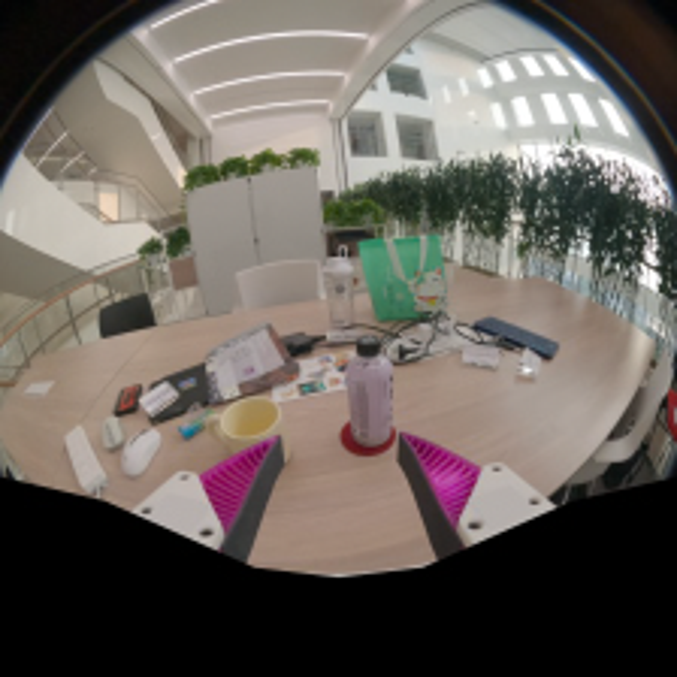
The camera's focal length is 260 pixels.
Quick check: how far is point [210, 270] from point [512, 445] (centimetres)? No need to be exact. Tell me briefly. Straight line: 316 cm.
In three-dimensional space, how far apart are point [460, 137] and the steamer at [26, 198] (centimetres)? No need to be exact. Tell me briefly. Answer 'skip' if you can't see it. skip
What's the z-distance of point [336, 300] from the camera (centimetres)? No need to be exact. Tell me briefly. Point [336, 300] sits about 75 cm away.
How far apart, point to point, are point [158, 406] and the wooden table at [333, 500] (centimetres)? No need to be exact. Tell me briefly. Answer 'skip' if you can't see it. The distance is about 43 cm.
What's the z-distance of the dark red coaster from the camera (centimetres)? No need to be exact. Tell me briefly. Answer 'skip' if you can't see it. 38 cm from the camera.
